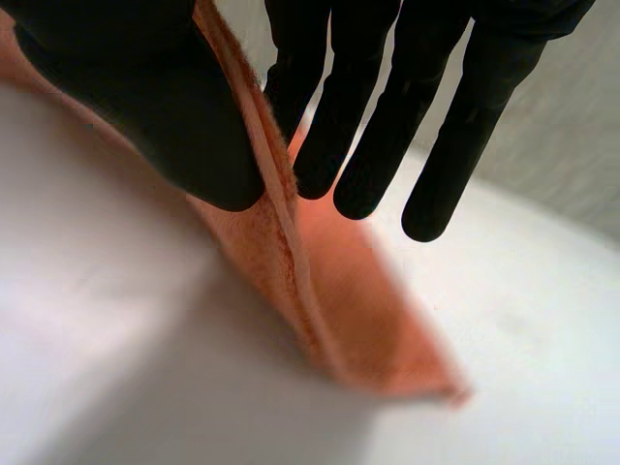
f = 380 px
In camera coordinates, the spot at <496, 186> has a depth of 57.5 centimeters.
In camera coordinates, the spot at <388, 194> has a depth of 43.3 centimeters.
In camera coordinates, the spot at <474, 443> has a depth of 17.0 centimeters.
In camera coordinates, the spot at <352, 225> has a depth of 31.0 centimeters.
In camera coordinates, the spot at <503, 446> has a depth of 17.4 centimeters.
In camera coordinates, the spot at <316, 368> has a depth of 17.5 centimeters.
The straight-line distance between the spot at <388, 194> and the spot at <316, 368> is 29.2 centimeters.
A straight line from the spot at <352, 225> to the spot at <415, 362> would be 13.1 centimeters long.
